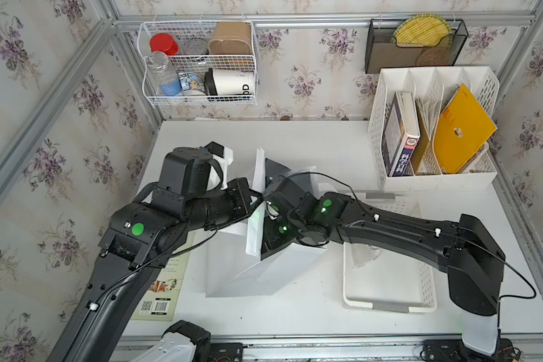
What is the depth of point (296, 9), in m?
0.98
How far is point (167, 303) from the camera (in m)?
0.82
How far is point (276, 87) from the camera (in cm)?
117.2
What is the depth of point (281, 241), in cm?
71.3
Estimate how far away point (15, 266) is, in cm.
66.8
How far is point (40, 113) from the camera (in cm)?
69.5
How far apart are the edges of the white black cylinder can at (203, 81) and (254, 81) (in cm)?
13.7
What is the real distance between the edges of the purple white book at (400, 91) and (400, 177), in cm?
24.2
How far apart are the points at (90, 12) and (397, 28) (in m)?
0.82
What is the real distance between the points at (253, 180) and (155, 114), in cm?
72.8
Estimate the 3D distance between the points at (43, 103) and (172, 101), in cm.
31.3
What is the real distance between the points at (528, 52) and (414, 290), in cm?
78.3
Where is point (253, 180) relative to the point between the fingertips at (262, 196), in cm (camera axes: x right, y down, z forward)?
-1.9, -3.1, 0.3
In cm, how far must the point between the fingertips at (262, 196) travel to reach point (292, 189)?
7.7
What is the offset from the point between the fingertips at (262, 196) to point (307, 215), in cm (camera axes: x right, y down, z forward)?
8.8, 2.8, -4.2
